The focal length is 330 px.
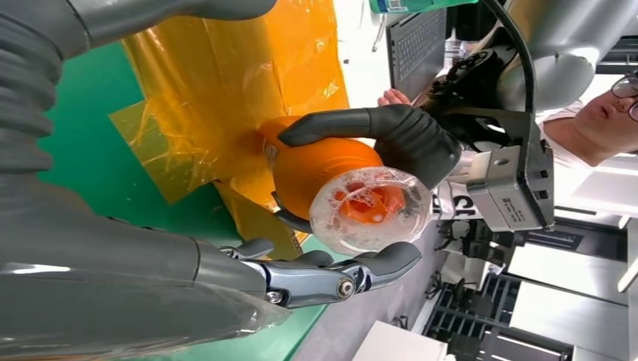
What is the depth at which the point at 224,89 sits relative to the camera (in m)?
0.35

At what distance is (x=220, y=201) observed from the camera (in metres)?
0.38

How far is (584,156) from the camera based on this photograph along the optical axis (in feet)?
2.41

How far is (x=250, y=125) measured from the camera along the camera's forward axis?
0.39 m

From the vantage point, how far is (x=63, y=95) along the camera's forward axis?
247 millimetres

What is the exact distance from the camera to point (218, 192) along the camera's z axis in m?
0.38

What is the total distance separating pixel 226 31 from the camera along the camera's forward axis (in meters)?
0.34

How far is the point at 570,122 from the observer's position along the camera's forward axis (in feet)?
2.45

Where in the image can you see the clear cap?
(369, 207)
